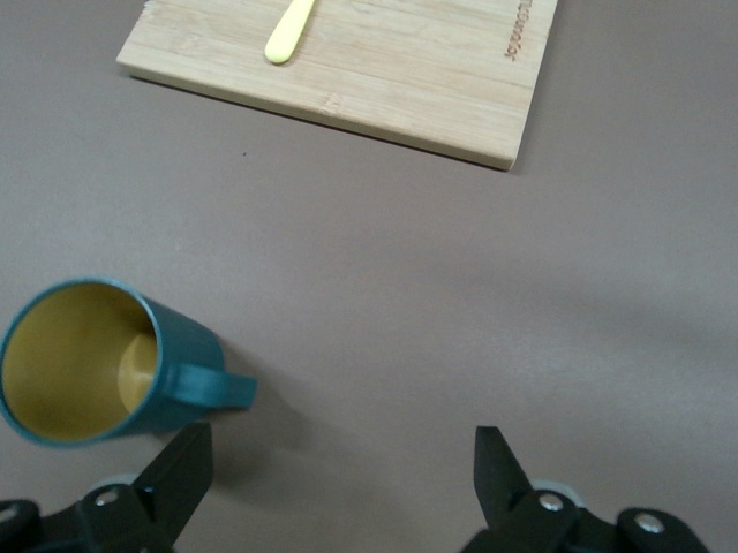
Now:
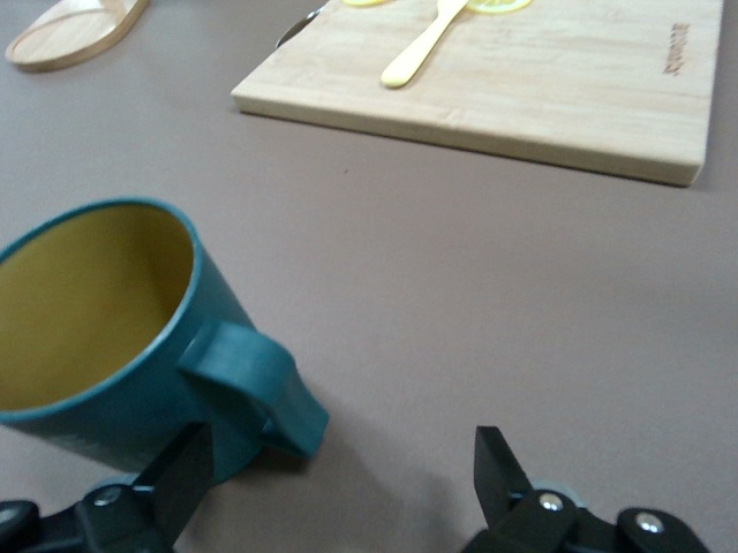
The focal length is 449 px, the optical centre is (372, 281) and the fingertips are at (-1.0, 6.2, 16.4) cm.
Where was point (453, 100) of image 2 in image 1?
[332, 82]
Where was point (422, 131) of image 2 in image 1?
[306, 114]
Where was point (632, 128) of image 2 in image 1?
[471, 121]
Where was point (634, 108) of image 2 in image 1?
[477, 98]
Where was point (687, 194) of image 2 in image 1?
[507, 177]
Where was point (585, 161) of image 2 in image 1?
[435, 148]
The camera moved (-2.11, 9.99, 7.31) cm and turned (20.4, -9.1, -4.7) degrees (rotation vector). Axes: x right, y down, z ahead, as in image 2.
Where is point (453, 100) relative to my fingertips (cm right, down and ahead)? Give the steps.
Same point in image 1: (332, 82)
Lens distortion: small
Without the rotation = (332, 82) rotated by (-20.4, 9.1, 4.7) degrees = (413, 254)
Parallax in y = 254 - 100 = 154 px
Pixels from centre = 254 - 281 = -27 px
Depth = (focal length * move down - pixels from centre * move ahead) / parallax = (449 * 9.99 - (-27) * 7.31) / 154 = (4485.51 - (-197.37)) / 154 = 4682.88 / 154 = 30.4 cm
Right of the camera = (x - centre x) * depth / focal length = (453 - 372) * 30.4 / 449 = 5.5 cm
Down from the camera = (y - centre y) * depth / focal length = (100 - 281) * 30.4 / 449 = -12.3 cm
Offset = (right, down, depth) - fingertips = (5.5, -12.3, 30.4) - (-1.0, 6.2, 16.4) = (6.5, -18.5, 14.0) cm
Would the fingertips close on that exact spot? no
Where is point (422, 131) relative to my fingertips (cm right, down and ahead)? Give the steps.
Same point in image 1: (306, 114)
Lens distortion: small
Without the rotation = (306, 114) rotated by (-20.4, 9.1, 4.7) degrees = (387, 280)
Parallax in y = 280 - 131 = 149 px
Pixels from centre = 280 - 281 = -1 px
Depth = (focal length * move down - pixels from centre * move ahead) / parallax = (449 * 9.99 - (-1) * 7.31) / 149 = (4485.51 - (-7.31)) / 149 = 4492.82 / 149 = 30.2 cm
Right of the camera = (x - centre x) * depth / focal length = (422 - 372) * 30.2 / 449 = 3.4 cm
Down from the camera = (y - centre y) * depth / focal length = (131 - 281) * 30.2 / 449 = -10.1 cm
Offset = (right, down, depth) - fingertips = (3.4, -10.1, 30.2) - (-1.0, 6.2, 16.4) = (4.4, -16.3, 13.8) cm
Would the fingertips close on that exact spot? no
